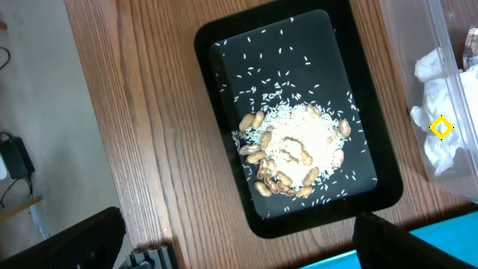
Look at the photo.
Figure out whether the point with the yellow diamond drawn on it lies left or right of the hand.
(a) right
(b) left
a
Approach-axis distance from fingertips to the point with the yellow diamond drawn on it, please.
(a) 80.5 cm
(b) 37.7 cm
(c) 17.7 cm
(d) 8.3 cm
c
